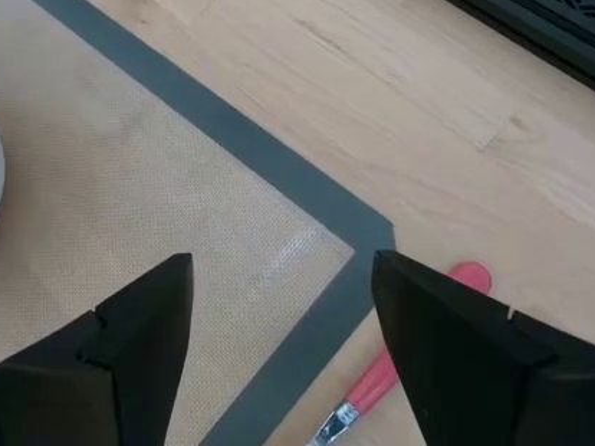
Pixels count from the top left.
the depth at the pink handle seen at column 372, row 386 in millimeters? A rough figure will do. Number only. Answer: 231
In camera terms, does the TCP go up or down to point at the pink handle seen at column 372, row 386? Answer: down
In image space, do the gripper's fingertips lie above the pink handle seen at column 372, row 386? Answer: yes
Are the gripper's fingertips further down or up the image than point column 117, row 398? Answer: up
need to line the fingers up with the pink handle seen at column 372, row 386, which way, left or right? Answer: right
